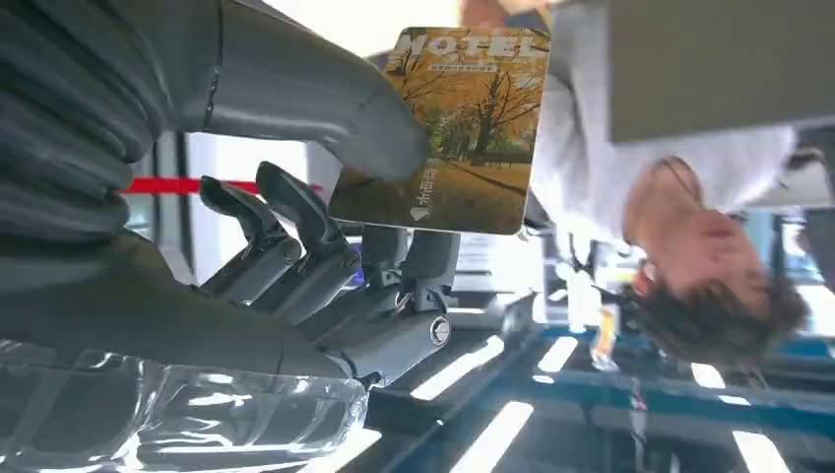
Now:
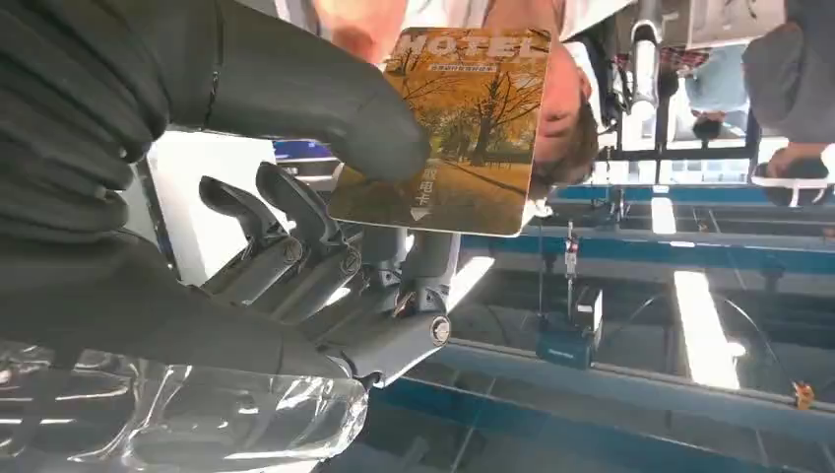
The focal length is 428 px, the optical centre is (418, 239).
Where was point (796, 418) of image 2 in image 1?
out of view
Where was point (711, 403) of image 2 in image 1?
out of view
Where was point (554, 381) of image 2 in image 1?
out of view
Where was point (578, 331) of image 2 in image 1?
out of view
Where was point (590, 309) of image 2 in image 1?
out of view
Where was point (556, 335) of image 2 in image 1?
out of view
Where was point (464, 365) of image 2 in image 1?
out of view
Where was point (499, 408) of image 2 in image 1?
out of view
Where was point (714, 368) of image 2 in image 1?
out of view
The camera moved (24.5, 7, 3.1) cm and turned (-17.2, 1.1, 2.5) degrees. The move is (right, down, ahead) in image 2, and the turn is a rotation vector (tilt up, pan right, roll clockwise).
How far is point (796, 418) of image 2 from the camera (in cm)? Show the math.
In image 1: out of view, so can't triangulate
Depth by eye ≈ 176.2 cm
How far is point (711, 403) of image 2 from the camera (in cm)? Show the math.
In image 1: out of view, so can't triangulate
Depth by eye ≈ 191.2 cm
